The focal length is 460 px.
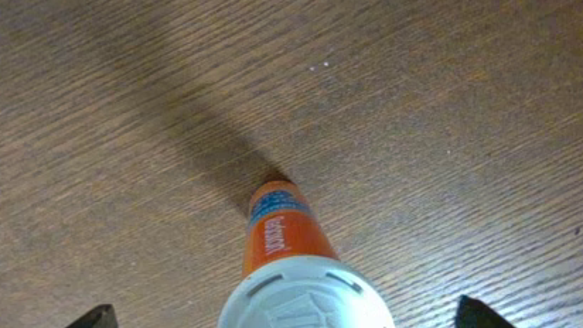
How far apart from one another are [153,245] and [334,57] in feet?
0.41

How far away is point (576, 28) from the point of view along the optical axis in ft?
0.72

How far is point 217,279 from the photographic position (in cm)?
22.2

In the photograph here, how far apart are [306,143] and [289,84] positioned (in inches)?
1.13

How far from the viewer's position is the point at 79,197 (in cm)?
21.3

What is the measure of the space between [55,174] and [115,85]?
0.05 metres

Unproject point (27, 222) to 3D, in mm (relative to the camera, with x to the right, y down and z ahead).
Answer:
(-126, 28, 213)

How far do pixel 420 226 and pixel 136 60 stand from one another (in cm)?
15.6

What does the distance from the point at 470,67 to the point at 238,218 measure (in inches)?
5.13

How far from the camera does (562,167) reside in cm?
22.7

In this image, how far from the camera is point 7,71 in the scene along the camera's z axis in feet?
0.67

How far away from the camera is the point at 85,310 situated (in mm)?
219

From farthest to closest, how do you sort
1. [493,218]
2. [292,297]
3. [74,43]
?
[493,218]
[74,43]
[292,297]

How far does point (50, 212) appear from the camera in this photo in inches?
8.38

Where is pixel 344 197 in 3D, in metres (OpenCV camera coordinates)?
(0.025, 0.016, 0.222)

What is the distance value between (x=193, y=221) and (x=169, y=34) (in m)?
0.09

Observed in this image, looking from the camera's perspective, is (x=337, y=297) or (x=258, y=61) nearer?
(x=337, y=297)

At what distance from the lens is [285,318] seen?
0.09m

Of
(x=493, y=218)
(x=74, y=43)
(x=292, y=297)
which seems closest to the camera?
(x=292, y=297)

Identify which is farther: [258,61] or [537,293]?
[537,293]

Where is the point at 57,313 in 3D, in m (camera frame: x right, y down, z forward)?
(-0.115, 0.073, 0.218)

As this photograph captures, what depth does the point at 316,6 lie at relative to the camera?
21.1cm

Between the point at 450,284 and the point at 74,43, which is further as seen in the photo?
the point at 450,284
